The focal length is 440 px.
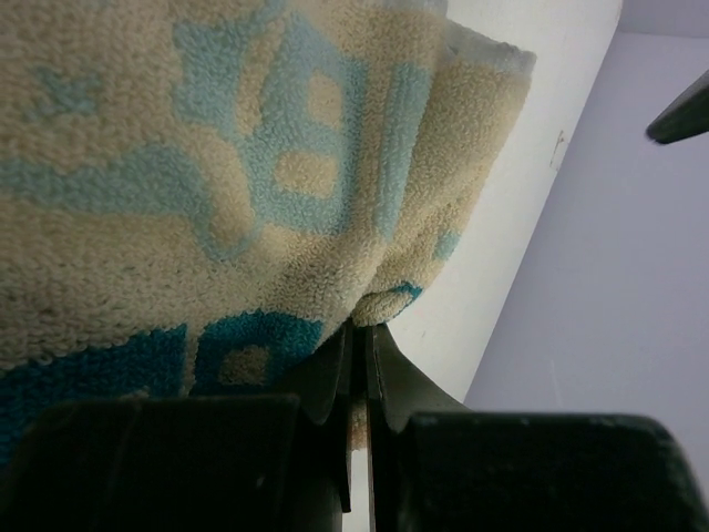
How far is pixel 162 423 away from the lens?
0.107ft

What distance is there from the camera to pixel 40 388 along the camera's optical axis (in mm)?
63

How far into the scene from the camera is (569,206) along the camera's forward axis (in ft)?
2.036

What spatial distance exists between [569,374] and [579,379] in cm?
1.3

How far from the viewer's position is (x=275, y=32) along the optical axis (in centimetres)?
7.5

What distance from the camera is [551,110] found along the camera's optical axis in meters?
0.405

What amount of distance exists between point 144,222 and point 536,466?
6.4 centimetres

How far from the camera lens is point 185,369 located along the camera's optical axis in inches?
3.36

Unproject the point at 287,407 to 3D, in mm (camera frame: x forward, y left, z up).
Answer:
(36, 6, -11)

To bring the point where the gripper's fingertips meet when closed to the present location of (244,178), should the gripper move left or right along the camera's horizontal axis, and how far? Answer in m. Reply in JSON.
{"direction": "left", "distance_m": 0.021}

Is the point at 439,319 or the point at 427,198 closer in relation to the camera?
the point at 427,198

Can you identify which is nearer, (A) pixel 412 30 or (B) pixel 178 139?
(B) pixel 178 139

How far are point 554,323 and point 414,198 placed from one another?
1.765ft

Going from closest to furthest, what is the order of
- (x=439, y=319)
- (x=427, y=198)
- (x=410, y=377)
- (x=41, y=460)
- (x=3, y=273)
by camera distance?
1. (x=41, y=460)
2. (x=3, y=273)
3. (x=410, y=377)
4. (x=427, y=198)
5. (x=439, y=319)

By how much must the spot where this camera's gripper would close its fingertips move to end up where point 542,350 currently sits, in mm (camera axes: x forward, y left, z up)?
(439, -244, -87)

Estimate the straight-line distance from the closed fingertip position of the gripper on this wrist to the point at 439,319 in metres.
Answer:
0.167

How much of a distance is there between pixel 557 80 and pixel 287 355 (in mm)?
385

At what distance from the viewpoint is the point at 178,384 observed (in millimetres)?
85

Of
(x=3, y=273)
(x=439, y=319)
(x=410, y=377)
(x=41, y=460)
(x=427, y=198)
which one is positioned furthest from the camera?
(x=439, y=319)

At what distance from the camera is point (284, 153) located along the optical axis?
0.089 metres

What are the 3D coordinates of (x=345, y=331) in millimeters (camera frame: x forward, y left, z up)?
(123, 5, -17)

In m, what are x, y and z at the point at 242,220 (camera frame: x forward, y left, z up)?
(0.084, 0.023, 0.010)

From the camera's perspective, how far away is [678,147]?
59.0 cm

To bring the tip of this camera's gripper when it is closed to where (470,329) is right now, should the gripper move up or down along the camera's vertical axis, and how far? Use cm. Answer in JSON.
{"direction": "down", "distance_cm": 3.7}

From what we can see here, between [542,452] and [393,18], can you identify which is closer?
[542,452]

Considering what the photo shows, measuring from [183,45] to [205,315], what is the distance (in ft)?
0.157

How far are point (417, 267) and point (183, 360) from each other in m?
0.072
